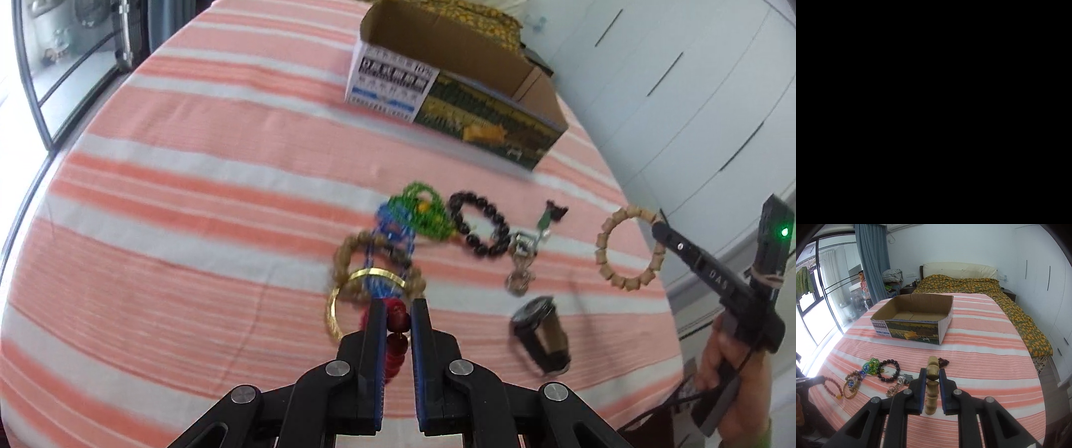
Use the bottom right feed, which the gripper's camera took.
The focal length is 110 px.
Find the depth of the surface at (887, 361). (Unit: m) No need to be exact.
0.29m
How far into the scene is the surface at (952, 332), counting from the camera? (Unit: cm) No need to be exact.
37cm
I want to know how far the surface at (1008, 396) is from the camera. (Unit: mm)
178mm
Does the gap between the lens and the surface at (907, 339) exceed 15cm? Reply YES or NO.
YES
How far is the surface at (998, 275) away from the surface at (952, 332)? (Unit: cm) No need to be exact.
257cm
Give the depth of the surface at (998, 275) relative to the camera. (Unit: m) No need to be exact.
1.76m
